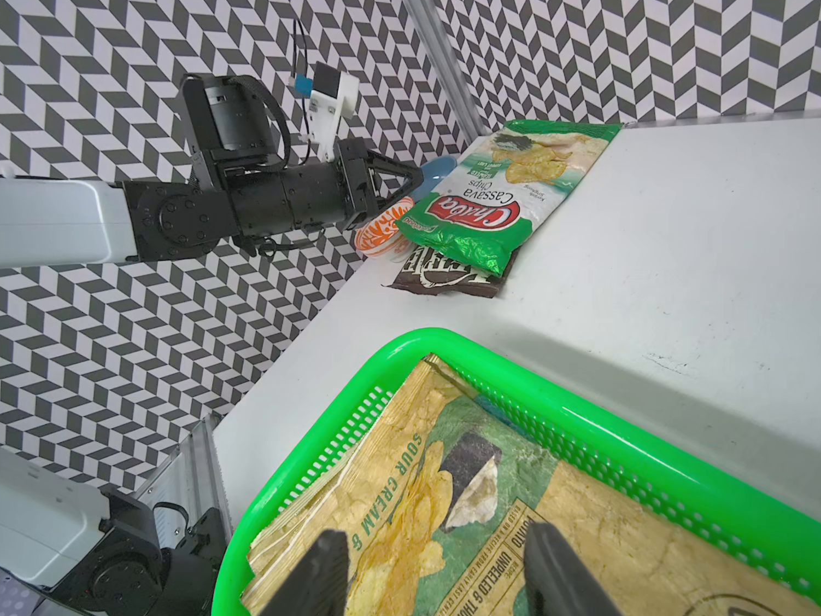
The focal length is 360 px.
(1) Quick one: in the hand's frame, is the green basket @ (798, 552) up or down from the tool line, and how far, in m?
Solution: 0.046m down
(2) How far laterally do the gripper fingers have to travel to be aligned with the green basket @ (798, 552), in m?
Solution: 0.148m right
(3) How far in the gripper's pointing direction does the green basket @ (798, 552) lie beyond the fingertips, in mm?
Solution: 27mm
